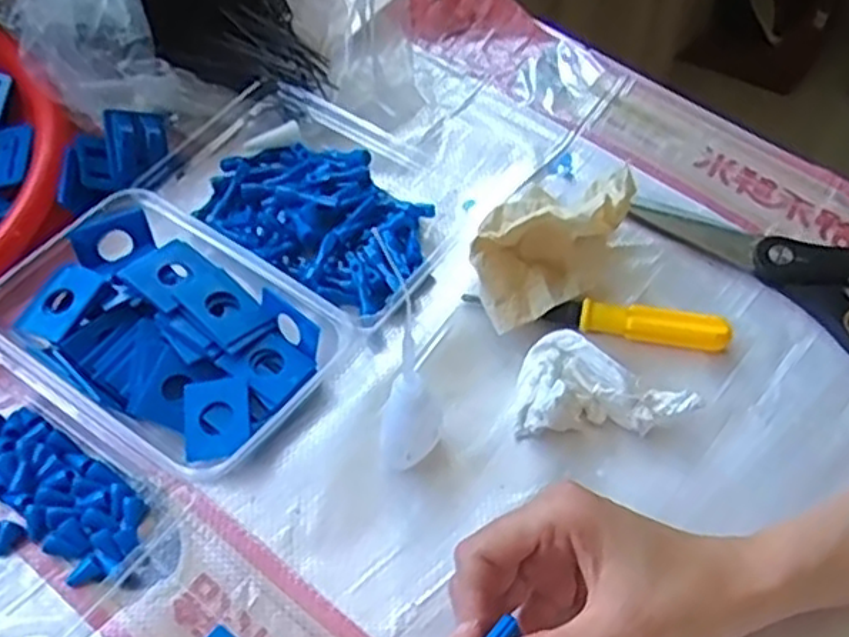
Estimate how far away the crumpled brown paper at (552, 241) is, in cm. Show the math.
Endpoints: (475, 271), (636, 188)
True size ≈ 9.9 cm
Size in pixels = √((636 − 475)² + (271 − 188)²) = 181 px
Focal length ≈ 820 px
Distance = focal length × true size / size in pixels = 820 × 9.9 / 181 = 44.9 cm
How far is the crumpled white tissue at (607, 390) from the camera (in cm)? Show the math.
Endpoints: (514, 408), (701, 403)
True size ≈ 9.5 cm
Size in pixels = √((701 − 514)² + (408 − 403)²) = 187 px
Distance = focal length × true size / size in pixels = 820 × 9.5 / 187 = 41.7 cm
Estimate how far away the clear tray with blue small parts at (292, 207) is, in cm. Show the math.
Endpoints: (210, 118), (437, 261)
True size ≈ 15.7 cm
Size in pixels = √((437 − 210)² + (261 − 118)²) = 268 px
Distance = focal length × true size / size in pixels = 820 × 15.7 / 268 = 48.0 cm
